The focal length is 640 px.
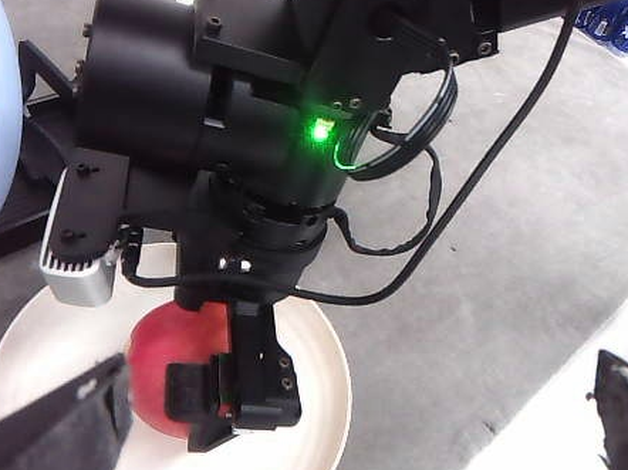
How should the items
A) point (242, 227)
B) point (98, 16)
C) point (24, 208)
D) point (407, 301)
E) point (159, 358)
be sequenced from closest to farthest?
point (98, 16)
point (242, 227)
point (159, 358)
point (24, 208)
point (407, 301)

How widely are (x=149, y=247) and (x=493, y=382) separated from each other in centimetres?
26.3

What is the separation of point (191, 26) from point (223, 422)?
0.182m

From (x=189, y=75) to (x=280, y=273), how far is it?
101 mm

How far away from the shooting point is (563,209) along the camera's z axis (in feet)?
2.066

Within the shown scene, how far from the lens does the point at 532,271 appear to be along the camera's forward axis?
1.834 ft

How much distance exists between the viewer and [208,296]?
30.8cm

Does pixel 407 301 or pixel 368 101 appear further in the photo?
pixel 407 301

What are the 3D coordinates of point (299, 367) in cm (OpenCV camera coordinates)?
(-1.0, 8.7, 42.8)

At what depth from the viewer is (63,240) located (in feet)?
0.798

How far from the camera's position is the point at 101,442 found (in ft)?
0.363

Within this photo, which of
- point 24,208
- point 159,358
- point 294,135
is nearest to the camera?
point 294,135

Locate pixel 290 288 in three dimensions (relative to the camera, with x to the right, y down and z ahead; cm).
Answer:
(-1.1, 2.5, 29.8)

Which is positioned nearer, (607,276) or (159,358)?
(159,358)

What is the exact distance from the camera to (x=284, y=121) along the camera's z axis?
23.2 cm

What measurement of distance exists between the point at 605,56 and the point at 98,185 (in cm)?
84.4

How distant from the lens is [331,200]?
0.874 ft

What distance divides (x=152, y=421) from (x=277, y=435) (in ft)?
0.260

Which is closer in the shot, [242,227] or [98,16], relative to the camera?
[98,16]

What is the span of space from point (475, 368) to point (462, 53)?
1.020 feet

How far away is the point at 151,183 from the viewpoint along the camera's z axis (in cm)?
25.7

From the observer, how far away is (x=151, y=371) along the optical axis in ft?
1.134

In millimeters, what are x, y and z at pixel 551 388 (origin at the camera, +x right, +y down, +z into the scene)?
(180, 117, 482)
